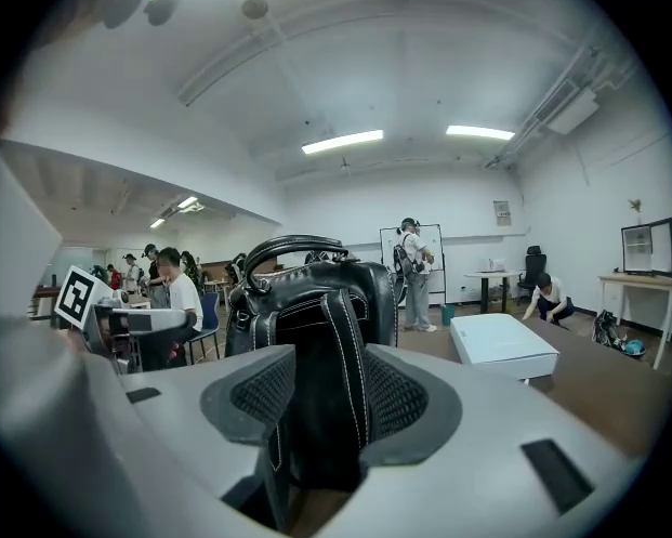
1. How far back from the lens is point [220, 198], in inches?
84.9 inches.
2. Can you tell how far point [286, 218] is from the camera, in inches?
154.9 inches.
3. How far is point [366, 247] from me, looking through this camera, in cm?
347.8 centimeters.
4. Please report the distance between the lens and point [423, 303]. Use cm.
220.1 centimeters.
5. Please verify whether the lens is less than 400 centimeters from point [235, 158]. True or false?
True.
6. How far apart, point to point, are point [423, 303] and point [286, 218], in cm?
356.2 centimeters.
